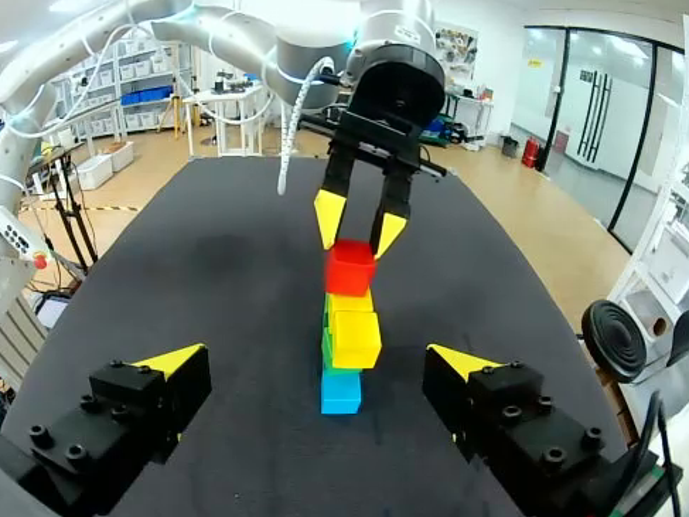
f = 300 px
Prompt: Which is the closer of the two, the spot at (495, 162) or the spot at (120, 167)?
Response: the spot at (120, 167)

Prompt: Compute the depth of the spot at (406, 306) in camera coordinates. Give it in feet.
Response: about 1.1 feet

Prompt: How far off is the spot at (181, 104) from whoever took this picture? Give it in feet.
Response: about 10.5 feet

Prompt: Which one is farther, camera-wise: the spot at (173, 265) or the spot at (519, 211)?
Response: the spot at (519, 211)

